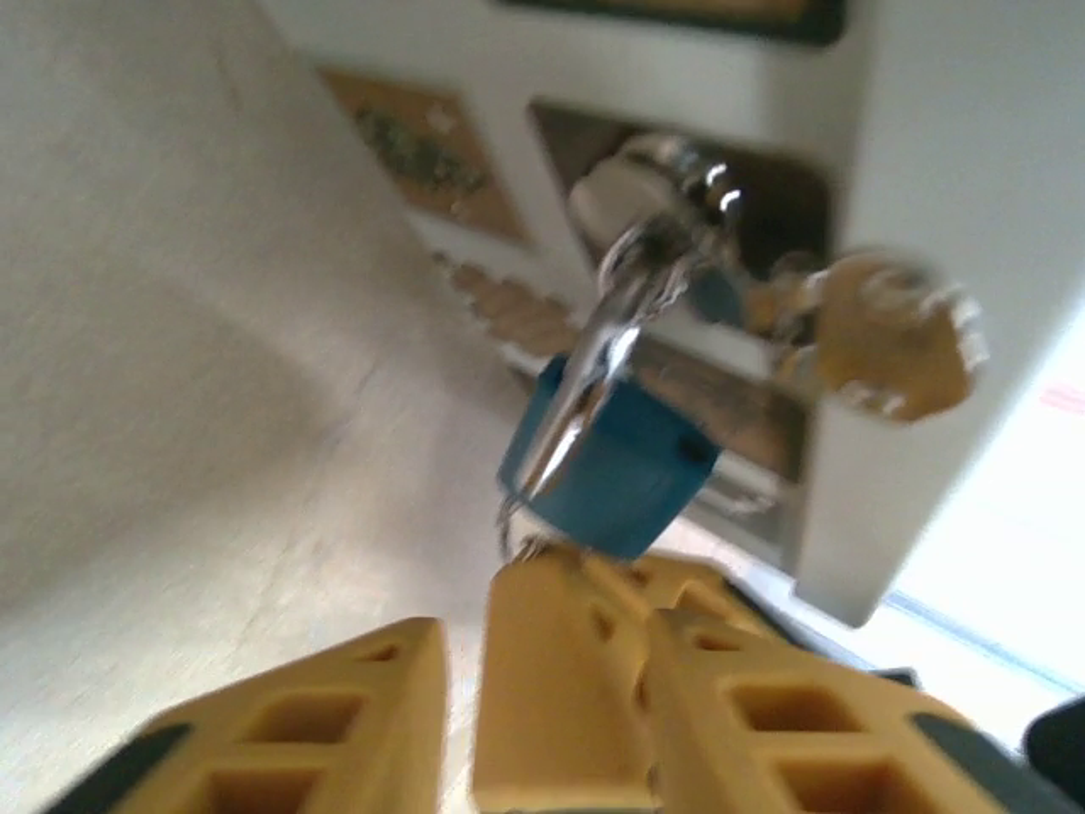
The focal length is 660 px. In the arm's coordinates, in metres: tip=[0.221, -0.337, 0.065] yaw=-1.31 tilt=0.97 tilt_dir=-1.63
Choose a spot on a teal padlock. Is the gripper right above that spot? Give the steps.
Teal padlock: at (641, 458)
Where the gripper would land: (541, 643)
Gap right in the picture ≈ 0.017 m
Gap up in the picture ≈ 0.025 m
Picture right, in the arm's axes = (cos(yaw), sin(yaw)) = (cos(-1.31), sin(-1.31)) = (0.258, -0.966)
Picture up, in the arm's axes = (-sin(yaw), cos(yaw)) = (0.966, 0.258)
Move = gap right × picture right + gap up × picture up = 0.017 × (0.258, -0.966) + 0.025 × (0.966, 0.258) = (0.029, -0.010) m
New position = tip + move = (0.221, -0.337) + (0.029, -0.010) = (0.250, -0.347) m
Length of the move = √(0.029² + (-0.010)²) = 0.031 m
Lined up (within 0.02 m)? 0.031 ≥ 0.02, so no
